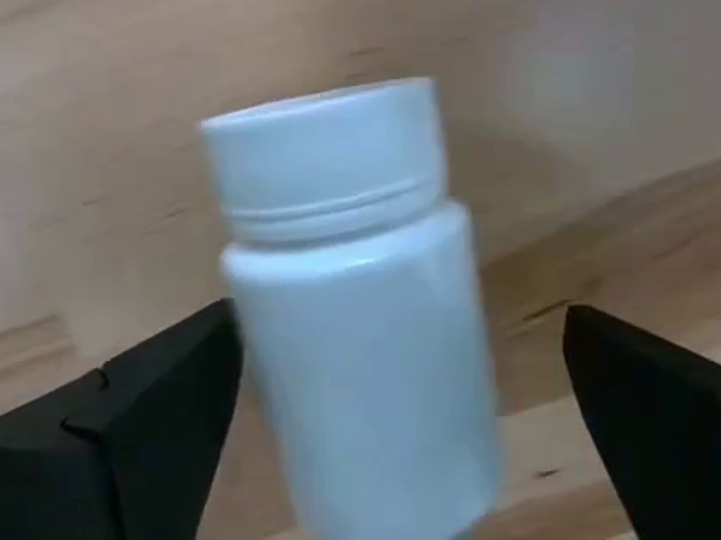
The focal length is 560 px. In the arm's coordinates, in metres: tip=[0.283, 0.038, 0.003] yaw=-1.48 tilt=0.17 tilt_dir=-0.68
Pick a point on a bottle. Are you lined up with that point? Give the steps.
Bottle: pixel (348, 263)
Going straight down, the gripper lands at: (413, 332)
Offset right in the image ≈ -0.015 m
Offset up in the image ≈ 0.022 m
Image right, in the arm's axes = (cos(yaw), sin(yaw)) = (cos(-1.48), sin(-1.48)) = (0.091, -0.996)
Image up, in the arm's axes = (-sin(yaw), cos(yaw)) = (0.996, 0.091)
Move = offset right × image right + offset up × image up = -0.015 × (0.091, -0.996) + 0.022 × (0.996, 0.091) = (0.021, 0.017) m
Target = tip + move = (0.283, 0.038) + (0.021, 0.017) = (0.304, 0.055) m
Distance to move = √(0.021² + 0.017²) = 0.027 m
Lined up (within 0.02 m)? 0.027 ≥ 0.02, so no
